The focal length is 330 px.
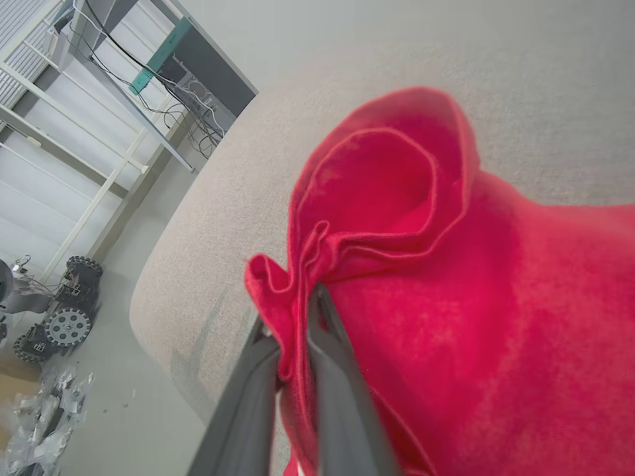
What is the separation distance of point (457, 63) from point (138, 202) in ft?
7.063

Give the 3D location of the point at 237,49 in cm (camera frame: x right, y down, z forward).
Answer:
(-21.4, -49.7, 88.3)

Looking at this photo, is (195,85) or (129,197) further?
(129,197)

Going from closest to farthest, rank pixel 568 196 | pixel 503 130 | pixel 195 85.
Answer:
pixel 568 196 < pixel 503 130 < pixel 195 85

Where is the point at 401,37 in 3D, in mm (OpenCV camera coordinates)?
(81, -195, 336)

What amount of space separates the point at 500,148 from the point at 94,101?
2.235 m

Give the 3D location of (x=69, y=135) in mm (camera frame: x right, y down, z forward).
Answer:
(-1403, -582, 1771)

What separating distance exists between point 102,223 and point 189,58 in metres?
1.182

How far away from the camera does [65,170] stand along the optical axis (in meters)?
1.788

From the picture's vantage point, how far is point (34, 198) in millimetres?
1693

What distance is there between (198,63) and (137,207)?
3.544 ft

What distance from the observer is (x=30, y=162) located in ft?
5.458

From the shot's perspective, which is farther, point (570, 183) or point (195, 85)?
point (195, 85)

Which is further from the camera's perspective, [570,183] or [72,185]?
[72,185]

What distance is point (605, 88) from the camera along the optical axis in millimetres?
160

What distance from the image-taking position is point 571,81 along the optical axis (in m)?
0.174

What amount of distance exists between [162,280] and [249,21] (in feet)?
2.212

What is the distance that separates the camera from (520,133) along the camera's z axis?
0.176 meters

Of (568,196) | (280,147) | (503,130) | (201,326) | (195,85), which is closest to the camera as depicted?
(568,196)

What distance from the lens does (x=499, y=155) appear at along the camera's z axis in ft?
0.582

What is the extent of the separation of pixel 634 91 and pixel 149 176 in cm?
225.2

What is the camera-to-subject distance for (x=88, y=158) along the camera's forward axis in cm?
183.7

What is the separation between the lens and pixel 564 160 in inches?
6.05
